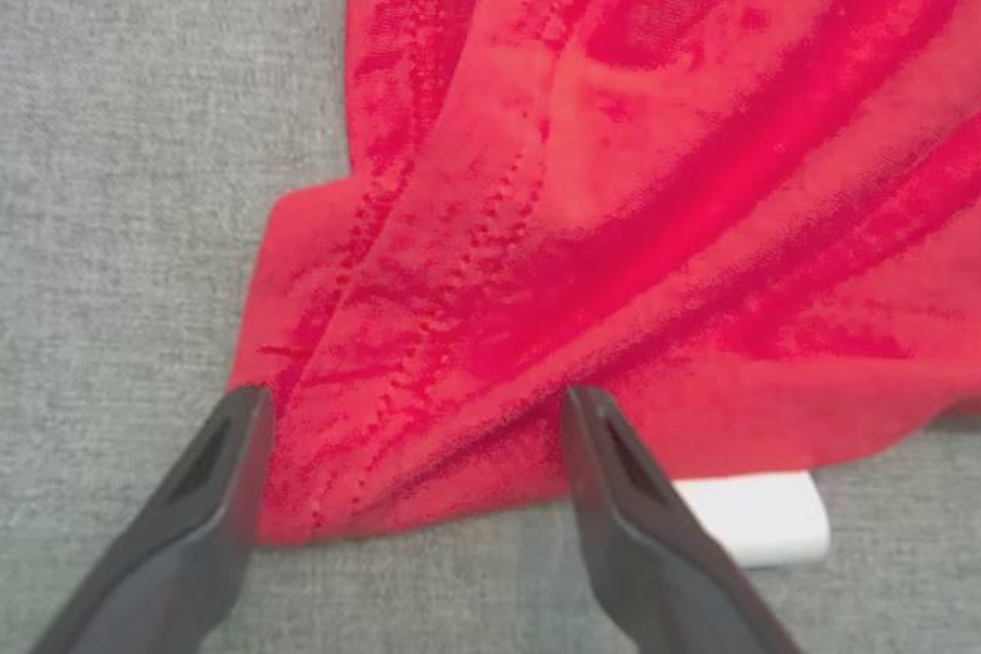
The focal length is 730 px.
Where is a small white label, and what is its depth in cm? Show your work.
Pixel: (760, 519)
Endpoints: (749, 474), (757, 569)
Size in pixels = √((757 - 749)² + (569 - 474)²) = 95 px
Real size ≈ 1.4 cm
Distance from the camera = focal length · real size / size in pixels = 730 · 1.4 / 95 = 10.8 cm
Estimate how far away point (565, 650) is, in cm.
10.0
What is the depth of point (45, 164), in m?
0.108
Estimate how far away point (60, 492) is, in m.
0.095
